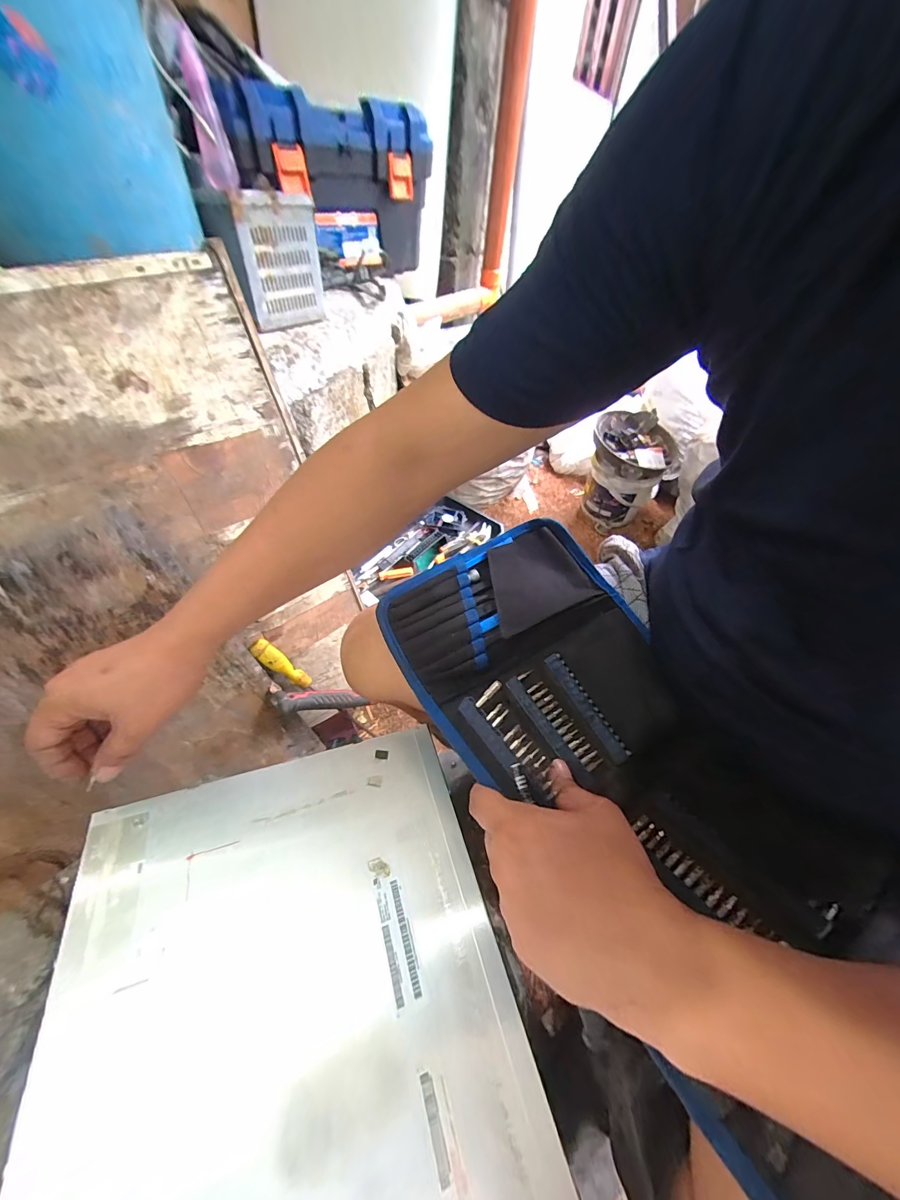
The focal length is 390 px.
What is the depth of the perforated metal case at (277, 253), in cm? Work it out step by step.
Opposite edges: (259, 190), (284, 330)
Real span ≈ 22.0 cm
Apparent span = √((284 - 259)² + (330 - 190)²) = 142 px
Depth = focal length · real span / apparent span = 390 · 22.0 / 142 = 60.4 cm
